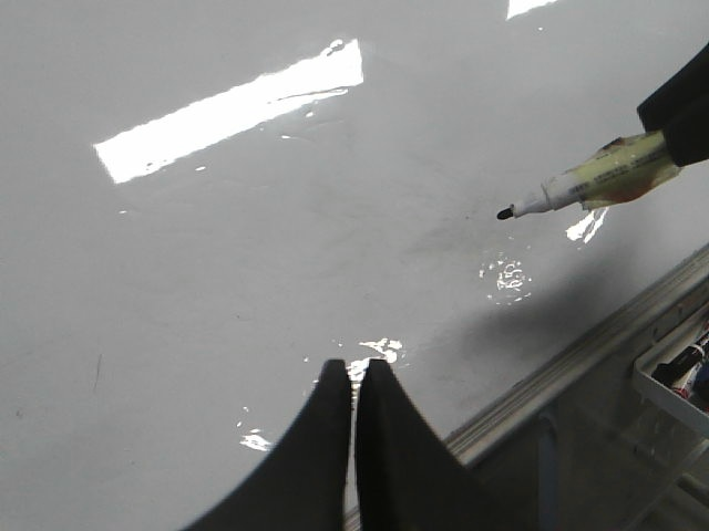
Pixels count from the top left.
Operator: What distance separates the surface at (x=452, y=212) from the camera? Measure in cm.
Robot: 34.1 centimeters
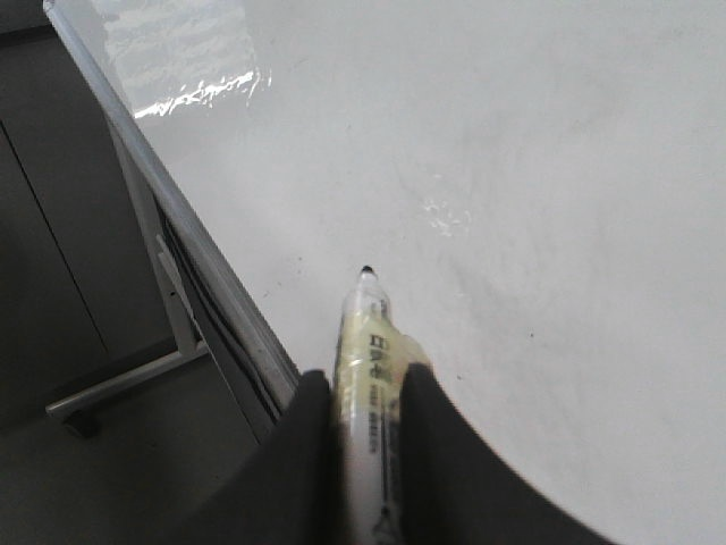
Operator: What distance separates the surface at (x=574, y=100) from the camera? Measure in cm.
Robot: 24.2 centimeters
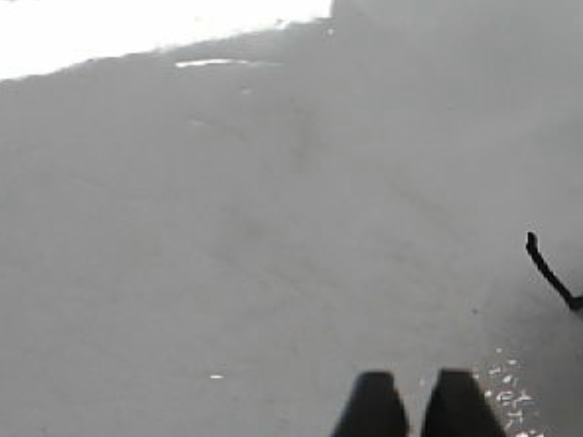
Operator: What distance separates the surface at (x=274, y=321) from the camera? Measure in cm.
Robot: 33.1 centimeters
